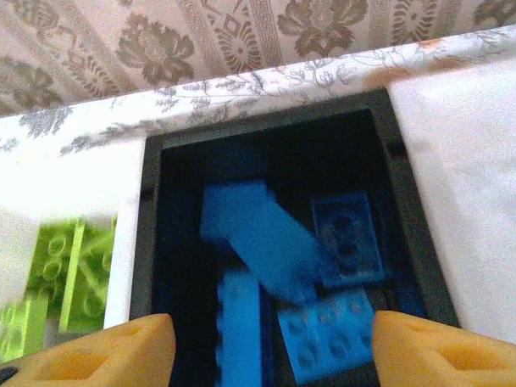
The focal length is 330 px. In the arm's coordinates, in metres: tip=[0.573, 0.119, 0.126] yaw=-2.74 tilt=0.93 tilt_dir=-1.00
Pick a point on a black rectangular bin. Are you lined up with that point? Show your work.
Black rectangular bin: at (341, 144)
Going straight down, the gripper lands at: (307, 348)
Gap right in the image ~ 0.027 m
Gap up in the image ~ 0.090 m
Image right, in the arm's axes = (cos(yaw), sin(yaw)) = (cos(-2.74), sin(-2.74)) = (-0.920, -0.391)
Image up, in the arm's axes = (-sin(yaw), cos(yaw)) = (0.391, -0.920)
Move = gap right * image right + gap up * image up = 0.027 * (-0.920, -0.391) + 0.090 * (0.391, -0.920) = (0.010, -0.093) m
Goal = tip + move = (0.573, 0.119) + (0.010, -0.093) = (0.583, 0.026) m
Distance to move = sqrt(0.010**2 + (-0.093)**2) = 0.094 m
Lined up (within 0.02 m)? 0.094 >= 0.02, so no
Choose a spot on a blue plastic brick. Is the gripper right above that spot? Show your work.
Blue plastic brick: at (328, 335)
Going straight down, the gripper lands at: (307, 348)
Gap right in the image ~ 0.011 m
Gap up in the image ~ 0.005 m
Image right, in the arm's axes = (cos(yaw), sin(yaw)) = (cos(-2.74), sin(-2.74)) = (-0.920, -0.391)
Image up, in the arm's axes = (-sin(yaw), cos(yaw)) = (0.391, -0.920)
Move = gap right * image right + gap up * image up = 0.011 * (-0.920, -0.391) + 0.005 * (0.391, -0.920) = (-0.008, -0.009) m
Goal = tip + move = (0.573, 0.119) + (-0.008, -0.009) = (0.565, 0.110) m
Distance to move = sqrt((-0.008)**2 + (-0.009)**2) = 0.012 m
Lined up (within 0.02 m)? 0.012 < 0.02, so yes
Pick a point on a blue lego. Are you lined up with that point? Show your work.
Blue lego: at (288, 260)
Going straight down, the gripper lands at: (307, 348)
Gap right in the image ~ -0.004 m
Gap up in the image ~ 0.039 m
Image right, in the arm's axes = (cos(yaw), sin(yaw)) = (cos(-2.74), sin(-2.74)) = (-0.920, -0.391)
Image up, in the arm's axes = (-sin(yaw), cos(yaw)) = (0.391, -0.920)
Move = gap right * image right + gap up * image up = -0.004 * (-0.920, -0.391) + 0.039 * (0.391, -0.920) = (0.019, -0.034) m
Goal = tip + move = (0.573, 0.119) + (0.019, -0.034) = (0.592, 0.085) m
Distance to move = sqrt(0.019**2 + (-0.034)**2) = 0.039 m
Lined up (within 0.02 m)? 0.039 >= 0.02, so no
